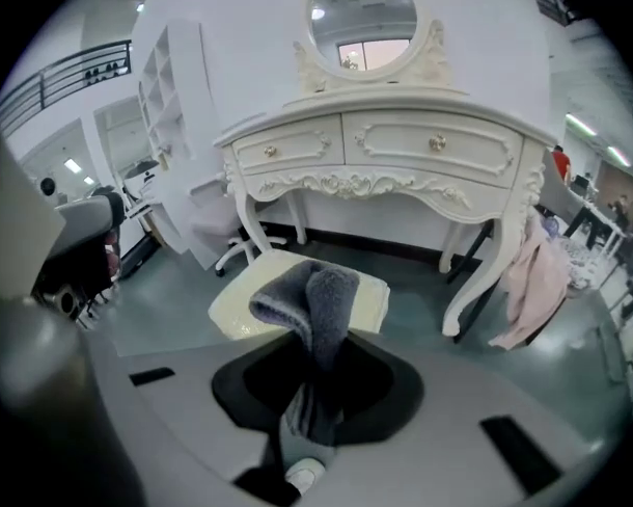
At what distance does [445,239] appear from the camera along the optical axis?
2.254ft

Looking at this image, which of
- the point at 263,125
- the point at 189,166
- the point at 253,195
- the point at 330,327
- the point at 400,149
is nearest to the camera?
the point at 330,327

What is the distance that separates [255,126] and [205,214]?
0.662 m

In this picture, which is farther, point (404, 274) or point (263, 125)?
point (404, 274)

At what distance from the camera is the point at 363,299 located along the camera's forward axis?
0.902 feet

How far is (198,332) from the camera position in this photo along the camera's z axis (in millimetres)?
721

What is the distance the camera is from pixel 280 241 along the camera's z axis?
1.109m

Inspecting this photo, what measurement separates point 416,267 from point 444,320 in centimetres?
38.2

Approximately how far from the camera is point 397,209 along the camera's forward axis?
2.402 feet

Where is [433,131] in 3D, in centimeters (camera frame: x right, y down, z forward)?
(21.8, -22.8, 20.2)

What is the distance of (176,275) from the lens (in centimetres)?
110.9

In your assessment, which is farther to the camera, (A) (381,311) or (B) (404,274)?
(B) (404,274)

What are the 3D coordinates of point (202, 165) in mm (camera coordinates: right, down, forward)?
(-788, -601, 852)

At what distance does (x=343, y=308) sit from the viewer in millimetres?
90

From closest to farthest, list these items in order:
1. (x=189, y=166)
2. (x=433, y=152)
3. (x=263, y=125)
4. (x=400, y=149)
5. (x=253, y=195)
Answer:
(x=433, y=152) → (x=400, y=149) → (x=263, y=125) → (x=253, y=195) → (x=189, y=166)

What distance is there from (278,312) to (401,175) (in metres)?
0.355

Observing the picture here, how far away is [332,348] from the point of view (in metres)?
0.088

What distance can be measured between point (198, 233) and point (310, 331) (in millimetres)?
1223

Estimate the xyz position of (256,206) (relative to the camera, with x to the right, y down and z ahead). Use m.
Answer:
(-0.325, -0.256, 0.797)

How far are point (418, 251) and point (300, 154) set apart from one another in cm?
81.6

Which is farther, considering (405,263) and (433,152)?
(405,263)

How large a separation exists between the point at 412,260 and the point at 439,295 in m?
0.268

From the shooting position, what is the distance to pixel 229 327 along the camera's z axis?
26.6cm
